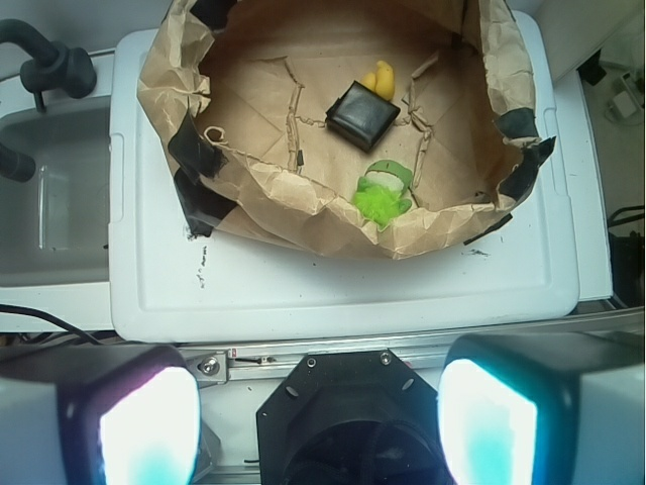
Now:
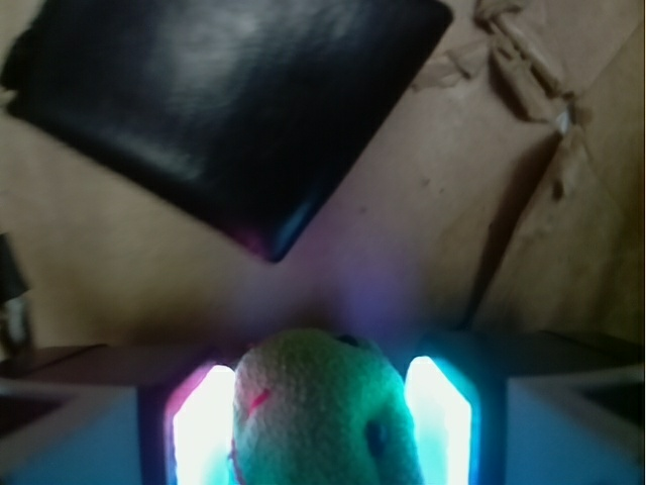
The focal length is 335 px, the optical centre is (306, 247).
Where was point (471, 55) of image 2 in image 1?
[407, 119]
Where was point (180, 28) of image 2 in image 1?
[360, 109]
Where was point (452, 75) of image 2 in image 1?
[403, 123]
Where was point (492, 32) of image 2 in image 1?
[411, 114]
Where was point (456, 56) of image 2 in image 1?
[404, 119]
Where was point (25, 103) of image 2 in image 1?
[333, 117]
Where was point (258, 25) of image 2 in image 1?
[371, 109]
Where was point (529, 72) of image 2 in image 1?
[420, 121]
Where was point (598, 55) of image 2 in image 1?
[436, 117]
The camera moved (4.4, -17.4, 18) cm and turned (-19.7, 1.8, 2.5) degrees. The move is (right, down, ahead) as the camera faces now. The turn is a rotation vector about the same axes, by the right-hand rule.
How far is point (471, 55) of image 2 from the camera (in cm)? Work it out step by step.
In image 1: (407, 119)
Lens distortion: too large to triangulate
Depth by eye ~ 5.6 cm
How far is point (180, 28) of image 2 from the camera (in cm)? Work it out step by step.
In image 1: (360, 109)
Lens distortion: too large to triangulate
Depth by eye ~ 3.6 cm
